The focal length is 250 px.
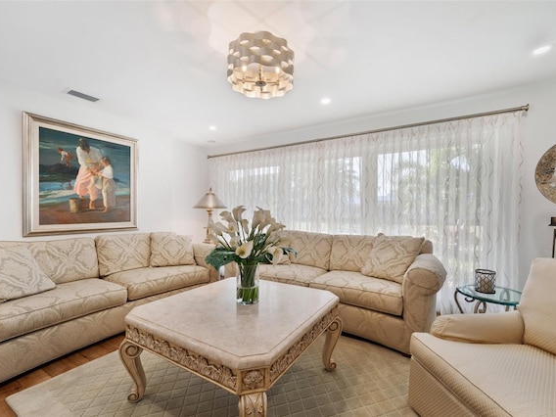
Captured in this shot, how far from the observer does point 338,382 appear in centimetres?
170

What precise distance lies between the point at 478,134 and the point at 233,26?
264cm

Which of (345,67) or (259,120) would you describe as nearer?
(345,67)

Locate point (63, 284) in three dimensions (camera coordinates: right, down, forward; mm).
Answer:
(-2059, 729, 2441)

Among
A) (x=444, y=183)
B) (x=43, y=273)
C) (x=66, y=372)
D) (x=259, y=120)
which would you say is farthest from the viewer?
(x=259, y=120)

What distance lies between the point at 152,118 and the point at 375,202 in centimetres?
316

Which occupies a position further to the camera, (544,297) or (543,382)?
(544,297)

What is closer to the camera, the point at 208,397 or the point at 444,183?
the point at 208,397

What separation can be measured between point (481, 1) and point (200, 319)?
243cm

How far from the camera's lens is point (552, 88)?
227 cm

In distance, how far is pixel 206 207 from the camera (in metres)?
3.91

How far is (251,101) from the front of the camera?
280 centimetres

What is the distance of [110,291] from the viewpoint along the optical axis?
2346mm

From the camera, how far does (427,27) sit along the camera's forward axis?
5.26ft

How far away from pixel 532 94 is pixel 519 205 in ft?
3.60

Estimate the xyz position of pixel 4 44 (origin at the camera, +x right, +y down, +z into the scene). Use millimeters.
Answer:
(-2031, -1221, 1905)

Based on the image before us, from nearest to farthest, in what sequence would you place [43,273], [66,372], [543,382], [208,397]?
1. [543,382]
2. [208,397]
3. [66,372]
4. [43,273]

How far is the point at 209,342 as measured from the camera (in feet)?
3.81

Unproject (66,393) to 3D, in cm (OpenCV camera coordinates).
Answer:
(-136, 119, 163)

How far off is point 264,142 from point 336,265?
2.35 meters

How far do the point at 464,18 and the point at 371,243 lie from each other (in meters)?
2.09

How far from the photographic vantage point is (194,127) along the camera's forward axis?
368 cm

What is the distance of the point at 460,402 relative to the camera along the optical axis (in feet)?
3.55
